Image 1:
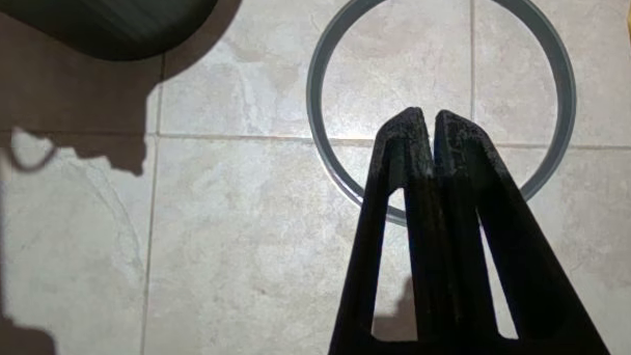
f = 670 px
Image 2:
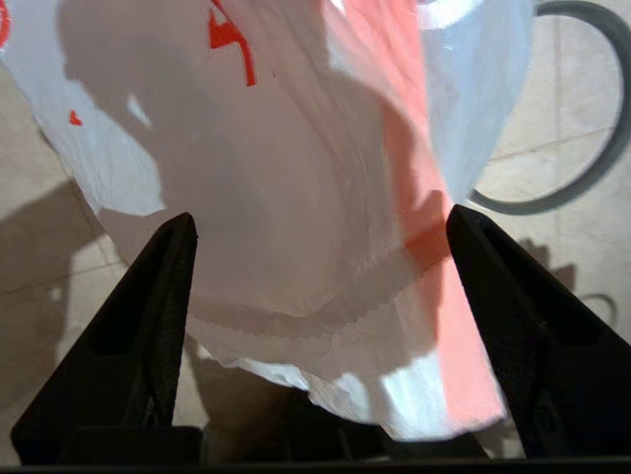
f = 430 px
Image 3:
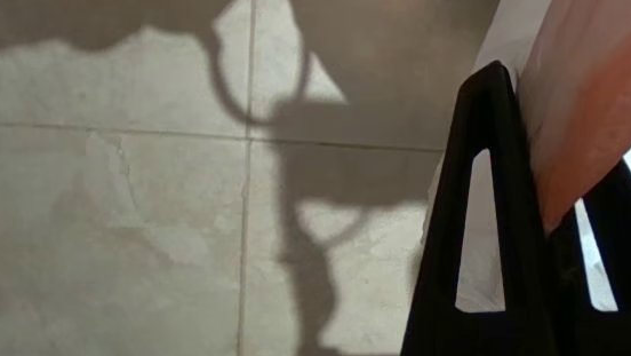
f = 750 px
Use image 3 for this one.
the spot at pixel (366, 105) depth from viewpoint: 0.551 m
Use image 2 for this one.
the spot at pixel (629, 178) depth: 0.638 m
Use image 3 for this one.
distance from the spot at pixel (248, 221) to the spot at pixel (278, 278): 0.056 m
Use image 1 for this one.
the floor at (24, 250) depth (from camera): 0.667 m
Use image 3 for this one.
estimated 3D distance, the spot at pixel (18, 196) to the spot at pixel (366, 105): 0.258 m
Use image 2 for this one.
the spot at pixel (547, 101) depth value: 0.575 m
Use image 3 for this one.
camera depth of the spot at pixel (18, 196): 0.585 m
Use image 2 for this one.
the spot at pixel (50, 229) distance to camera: 0.522 m
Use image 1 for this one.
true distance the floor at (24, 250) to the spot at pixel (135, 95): 0.182 m
